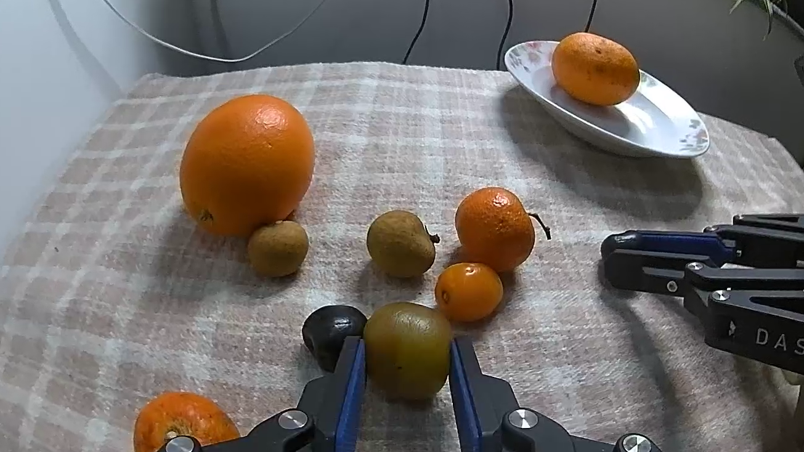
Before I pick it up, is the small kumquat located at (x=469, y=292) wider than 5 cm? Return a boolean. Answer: False
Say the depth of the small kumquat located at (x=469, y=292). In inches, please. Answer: That's 5.5 in.
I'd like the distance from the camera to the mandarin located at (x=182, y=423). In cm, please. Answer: About 9.0 cm from the camera.
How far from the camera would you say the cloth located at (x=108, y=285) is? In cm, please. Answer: It's 14.9 cm away.
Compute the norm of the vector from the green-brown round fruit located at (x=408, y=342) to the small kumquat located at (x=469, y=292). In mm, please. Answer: Roughly 37 mm.
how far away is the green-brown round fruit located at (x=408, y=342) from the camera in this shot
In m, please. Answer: Its depth is about 0.113 m.
